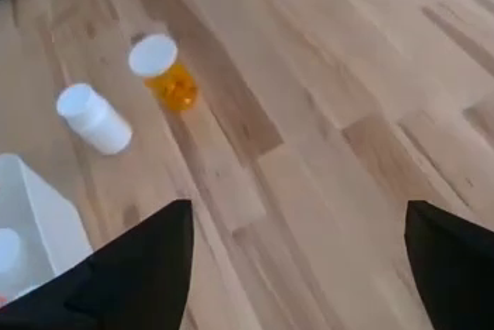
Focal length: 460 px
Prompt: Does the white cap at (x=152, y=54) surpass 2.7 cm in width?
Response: yes

